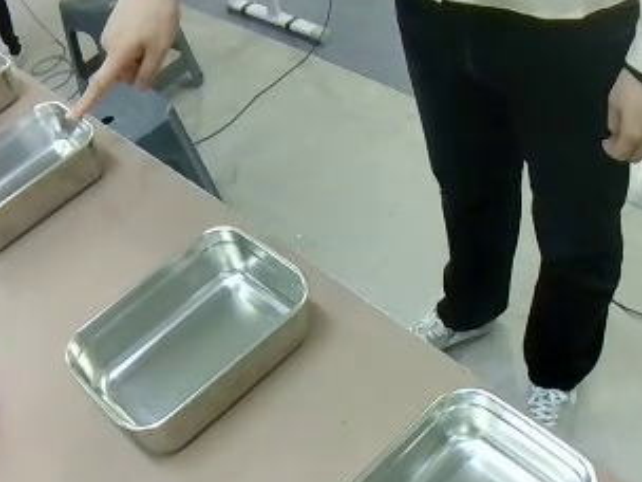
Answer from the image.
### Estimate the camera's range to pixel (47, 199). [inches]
I'd say 30.4in.

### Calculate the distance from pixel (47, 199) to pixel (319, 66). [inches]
It comes to 73.5in.

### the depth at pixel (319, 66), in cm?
Pixel (319, 66) sits about 253.7cm away.

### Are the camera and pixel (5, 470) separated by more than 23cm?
Yep.

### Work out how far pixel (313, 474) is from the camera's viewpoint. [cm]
That's 53.7cm.

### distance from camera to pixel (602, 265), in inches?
46.3in from the camera.

